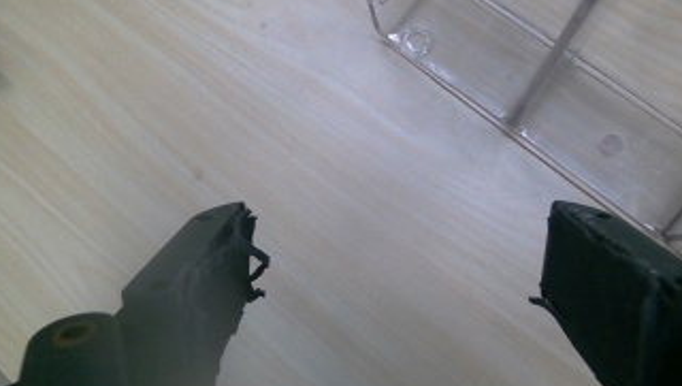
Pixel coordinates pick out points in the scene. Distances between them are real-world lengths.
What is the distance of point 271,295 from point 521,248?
120 mm

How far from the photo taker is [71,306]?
24.9 cm

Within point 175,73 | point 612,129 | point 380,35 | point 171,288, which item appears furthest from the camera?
point 175,73

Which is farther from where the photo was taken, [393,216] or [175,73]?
[175,73]

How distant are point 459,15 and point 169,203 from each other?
0.175 m

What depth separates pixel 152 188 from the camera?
249 millimetres

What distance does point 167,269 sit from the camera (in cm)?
7.3

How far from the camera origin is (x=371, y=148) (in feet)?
0.744

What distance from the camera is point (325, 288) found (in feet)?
0.730

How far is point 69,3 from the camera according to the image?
275mm

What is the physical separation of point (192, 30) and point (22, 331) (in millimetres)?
187

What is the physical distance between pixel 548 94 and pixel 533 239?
68mm

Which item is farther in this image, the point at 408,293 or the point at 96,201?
the point at 96,201

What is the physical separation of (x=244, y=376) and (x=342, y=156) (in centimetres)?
11.7

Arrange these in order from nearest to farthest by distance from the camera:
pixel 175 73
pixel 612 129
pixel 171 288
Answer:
1. pixel 171 288
2. pixel 612 129
3. pixel 175 73

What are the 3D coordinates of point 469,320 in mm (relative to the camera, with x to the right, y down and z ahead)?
(59, 58, 207)

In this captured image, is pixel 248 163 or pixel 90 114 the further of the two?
pixel 90 114

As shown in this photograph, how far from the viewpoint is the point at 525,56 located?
216 millimetres

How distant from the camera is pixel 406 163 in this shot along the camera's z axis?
22.2cm

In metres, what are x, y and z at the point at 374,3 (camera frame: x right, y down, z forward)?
(0.017, -0.096, 0.236)

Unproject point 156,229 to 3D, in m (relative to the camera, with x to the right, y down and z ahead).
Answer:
(-0.096, 0.019, 0.245)

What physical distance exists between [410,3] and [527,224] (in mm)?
122

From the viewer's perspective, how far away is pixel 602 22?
21.1cm
